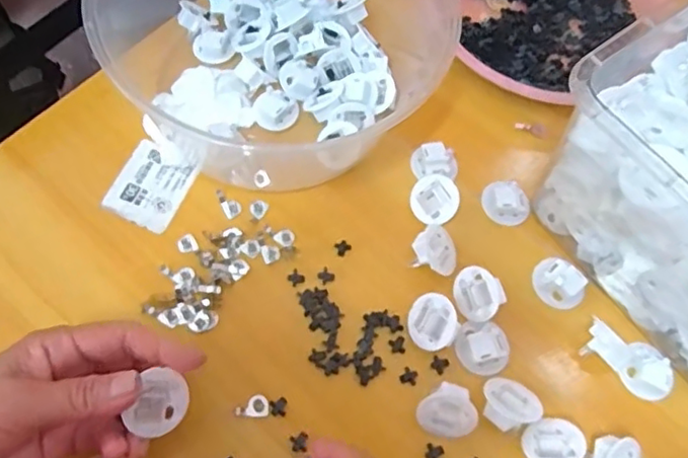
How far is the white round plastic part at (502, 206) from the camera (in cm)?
42.6
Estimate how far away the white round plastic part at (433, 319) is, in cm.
37.7
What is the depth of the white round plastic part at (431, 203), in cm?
41.9
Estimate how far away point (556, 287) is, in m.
0.394
